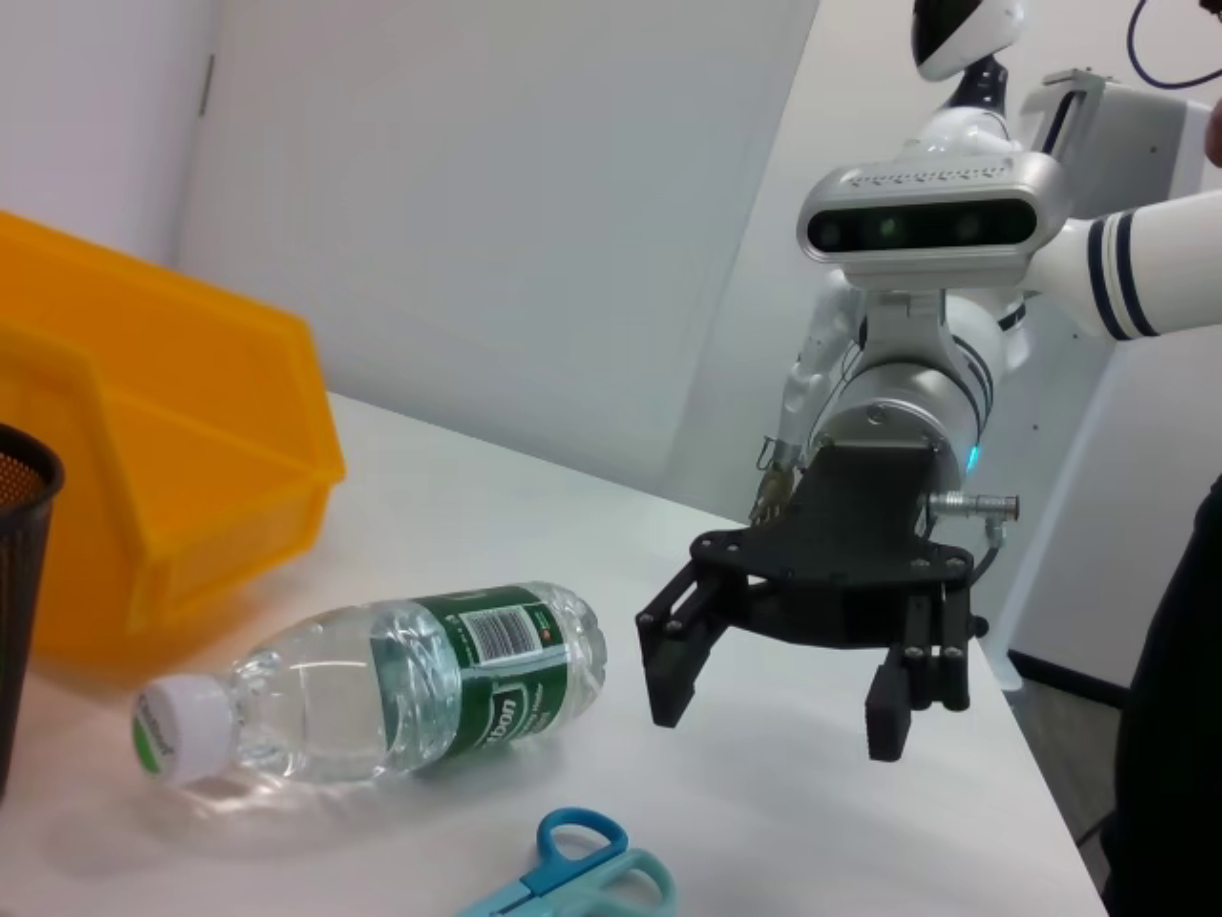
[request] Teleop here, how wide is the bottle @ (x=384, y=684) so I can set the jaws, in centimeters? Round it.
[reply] roughly 6cm
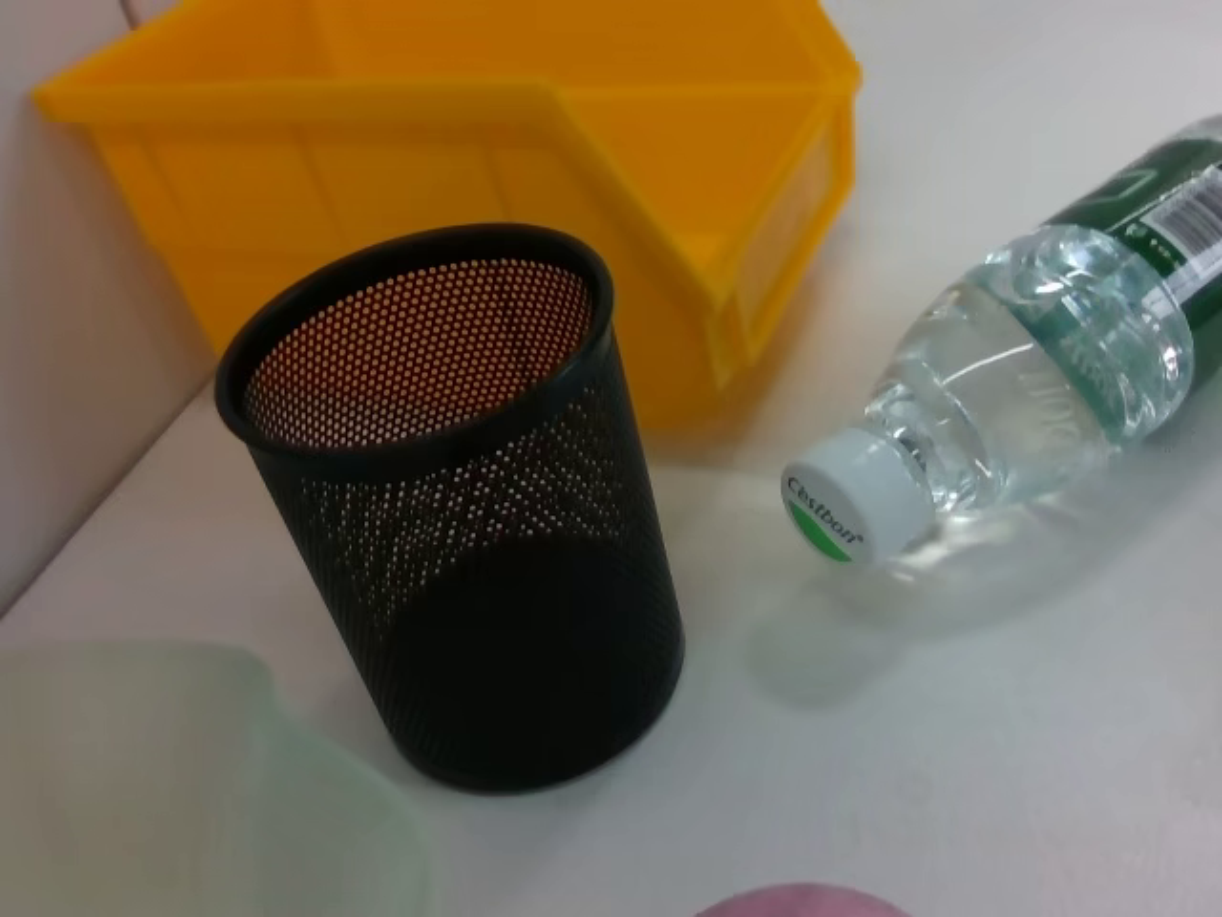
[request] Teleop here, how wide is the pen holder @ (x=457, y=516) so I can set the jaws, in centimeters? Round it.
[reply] roughly 7cm
